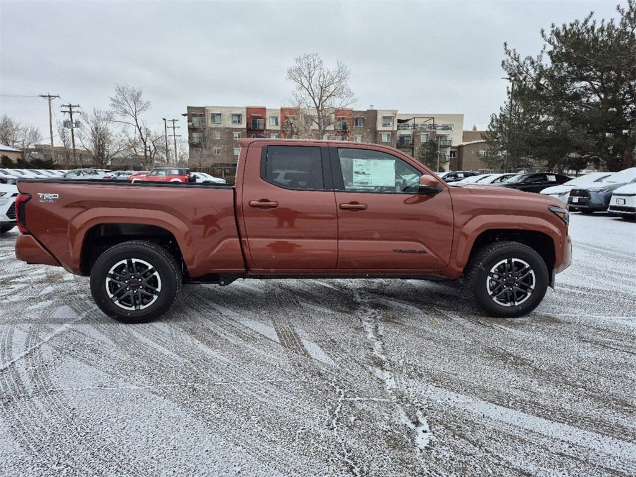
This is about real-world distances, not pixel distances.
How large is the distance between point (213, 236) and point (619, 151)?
2362cm

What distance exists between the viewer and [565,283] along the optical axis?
5.74 metres

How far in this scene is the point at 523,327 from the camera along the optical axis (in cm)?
410

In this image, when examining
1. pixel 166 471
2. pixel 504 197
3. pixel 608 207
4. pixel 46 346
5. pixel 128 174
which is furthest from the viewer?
pixel 128 174

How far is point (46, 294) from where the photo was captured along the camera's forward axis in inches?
202

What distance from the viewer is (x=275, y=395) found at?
282 cm

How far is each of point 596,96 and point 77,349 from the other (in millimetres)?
24620

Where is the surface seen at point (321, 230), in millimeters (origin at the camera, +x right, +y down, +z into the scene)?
(34, -84, 4102)

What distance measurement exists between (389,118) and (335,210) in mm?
63464

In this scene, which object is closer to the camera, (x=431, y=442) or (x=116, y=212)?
(x=431, y=442)

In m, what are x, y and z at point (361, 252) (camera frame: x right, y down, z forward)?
(0.45, 0.14, 4.16)

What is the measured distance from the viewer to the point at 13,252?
7.74 m

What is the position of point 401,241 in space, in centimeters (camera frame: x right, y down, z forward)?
(85, 3, 416)

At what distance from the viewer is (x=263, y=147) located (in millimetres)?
4238

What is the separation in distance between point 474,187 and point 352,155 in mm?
1379

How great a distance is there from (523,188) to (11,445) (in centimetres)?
2059

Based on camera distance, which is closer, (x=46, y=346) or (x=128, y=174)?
(x=46, y=346)

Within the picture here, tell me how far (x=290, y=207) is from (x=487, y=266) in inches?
82.6

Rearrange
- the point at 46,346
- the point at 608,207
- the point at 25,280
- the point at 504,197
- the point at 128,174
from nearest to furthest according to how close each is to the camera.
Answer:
the point at 46,346 < the point at 504,197 < the point at 25,280 < the point at 608,207 < the point at 128,174

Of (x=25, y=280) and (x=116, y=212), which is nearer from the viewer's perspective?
(x=116, y=212)

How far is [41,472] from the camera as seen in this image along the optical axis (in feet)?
6.83

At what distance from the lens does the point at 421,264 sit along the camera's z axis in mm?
4238

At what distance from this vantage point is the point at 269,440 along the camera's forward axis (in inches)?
92.6
